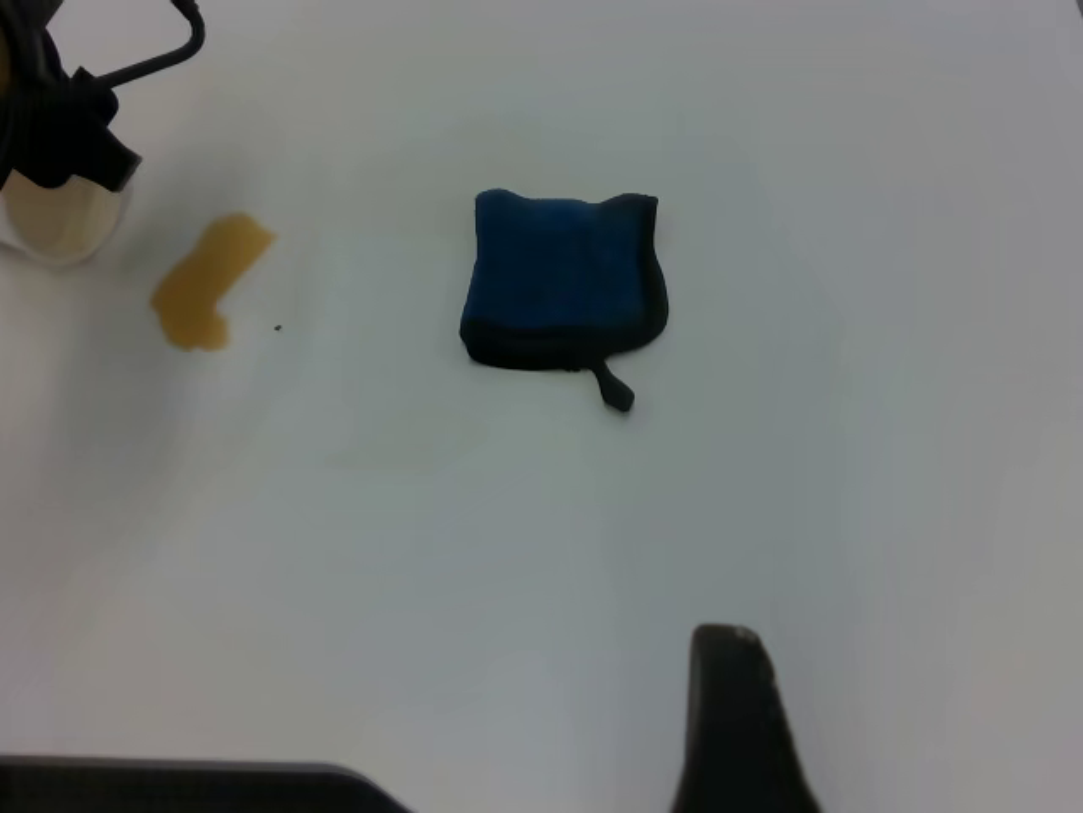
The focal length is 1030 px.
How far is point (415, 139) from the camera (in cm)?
67.7
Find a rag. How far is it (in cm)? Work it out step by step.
Position in the image: (564, 280)
Edge pixels: (470, 283), (667, 308)
Size in pixels = √((667 - 470)² + (308 - 283)²) = 199 px
Real size ≈ 11.3 cm
Distance from the camera = focal length × real size / size in pixels = 1030 × 11.3 / 199 = 58.5 cm
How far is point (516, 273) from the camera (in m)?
0.595
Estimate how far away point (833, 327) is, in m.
0.578
